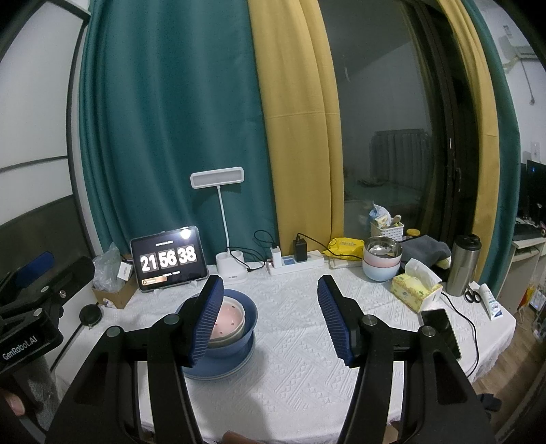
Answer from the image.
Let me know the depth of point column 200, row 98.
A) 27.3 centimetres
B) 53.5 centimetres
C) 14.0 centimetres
B
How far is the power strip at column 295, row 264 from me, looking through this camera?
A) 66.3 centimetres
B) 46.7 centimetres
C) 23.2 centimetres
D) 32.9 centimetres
A
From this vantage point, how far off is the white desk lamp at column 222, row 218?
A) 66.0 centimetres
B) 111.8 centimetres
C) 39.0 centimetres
A
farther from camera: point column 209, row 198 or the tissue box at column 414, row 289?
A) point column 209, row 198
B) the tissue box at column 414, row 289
A
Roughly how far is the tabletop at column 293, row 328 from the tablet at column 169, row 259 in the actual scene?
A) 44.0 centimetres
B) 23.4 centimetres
A
